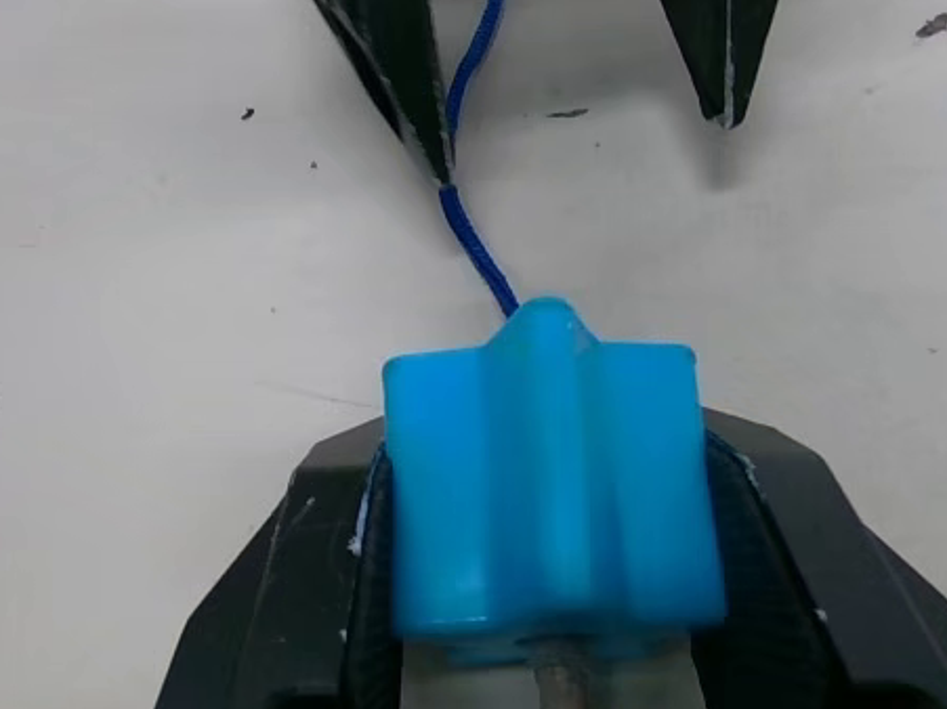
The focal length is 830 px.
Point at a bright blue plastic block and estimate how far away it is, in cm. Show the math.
Pixel: (546, 445)
Edge pixels: (395, 486), (703, 470)
Size in pixels = sqrt((703 - 395)^2 + (486 - 470)^2) = 308 px
Actual size ≈ 3.0 cm
Depth = focal length * actual size / size in pixels = 830 * 3.0 / 308 = 8.1 cm
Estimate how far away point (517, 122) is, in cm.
12.8
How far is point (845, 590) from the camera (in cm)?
6.2
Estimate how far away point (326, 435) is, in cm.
10.7
